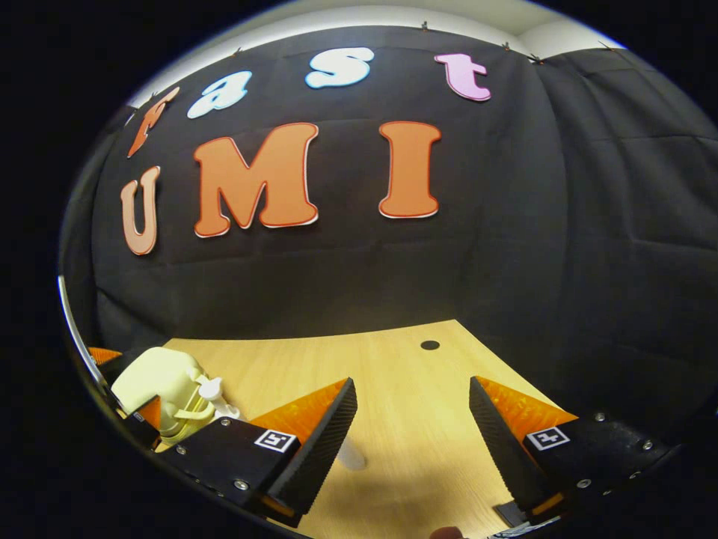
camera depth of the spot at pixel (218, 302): 67.1 centimetres
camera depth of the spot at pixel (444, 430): 30.7 centimetres
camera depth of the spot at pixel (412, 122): 53.0 centimetres
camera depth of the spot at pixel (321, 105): 49.3 centimetres
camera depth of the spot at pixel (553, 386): 55.1 centimetres
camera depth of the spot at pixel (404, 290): 70.7 centimetres
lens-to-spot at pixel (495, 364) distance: 46.5 centimetres
